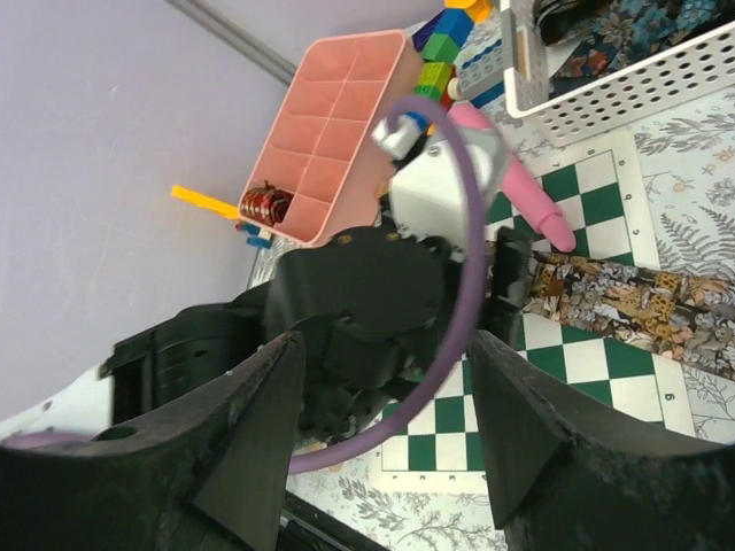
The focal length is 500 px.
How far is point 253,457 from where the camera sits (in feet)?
0.31

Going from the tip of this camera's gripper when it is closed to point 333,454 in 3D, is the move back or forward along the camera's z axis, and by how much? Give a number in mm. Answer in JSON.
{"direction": "forward", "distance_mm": 56}

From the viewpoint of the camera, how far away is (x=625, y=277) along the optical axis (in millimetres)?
429

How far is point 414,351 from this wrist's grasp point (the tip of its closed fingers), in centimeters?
6.5

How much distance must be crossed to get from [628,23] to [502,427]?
509 mm

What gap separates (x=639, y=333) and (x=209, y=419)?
41.3 cm

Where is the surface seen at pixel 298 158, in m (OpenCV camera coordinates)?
(-0.104, -0.177, 0.760)

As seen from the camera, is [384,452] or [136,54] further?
[136,54]

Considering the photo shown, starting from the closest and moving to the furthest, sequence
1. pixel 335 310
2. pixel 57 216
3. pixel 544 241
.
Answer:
pixel 335 310 → pixel 544 241 → pixel 57 216

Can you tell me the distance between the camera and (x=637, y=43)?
461 mm

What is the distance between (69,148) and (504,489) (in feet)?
2.69

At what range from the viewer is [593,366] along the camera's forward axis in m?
0.43

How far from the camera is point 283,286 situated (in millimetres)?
206

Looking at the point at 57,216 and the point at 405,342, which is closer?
the point at 405,342

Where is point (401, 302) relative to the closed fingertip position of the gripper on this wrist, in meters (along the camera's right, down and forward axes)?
(0.008, -0.009, 0.052)

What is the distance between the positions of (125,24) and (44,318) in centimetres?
46.4

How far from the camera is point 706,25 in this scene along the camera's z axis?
0.40 metres

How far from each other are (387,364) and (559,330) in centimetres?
30.4

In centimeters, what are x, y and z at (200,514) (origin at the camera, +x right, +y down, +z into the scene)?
(-2.4, 3.4, 7.1)

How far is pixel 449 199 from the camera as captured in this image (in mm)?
254

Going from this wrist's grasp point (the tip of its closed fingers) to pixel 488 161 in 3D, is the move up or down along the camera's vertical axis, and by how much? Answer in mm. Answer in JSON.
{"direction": "up", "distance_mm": 78}

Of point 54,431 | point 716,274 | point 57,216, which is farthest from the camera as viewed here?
point 57,216

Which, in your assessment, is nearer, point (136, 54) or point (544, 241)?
point (544, 241)

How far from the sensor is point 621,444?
0.209 feet

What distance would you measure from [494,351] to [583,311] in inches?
14.20

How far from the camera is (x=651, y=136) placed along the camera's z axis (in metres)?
0.46

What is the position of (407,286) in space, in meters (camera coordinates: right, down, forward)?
(0.017, 0.005, 0.206)
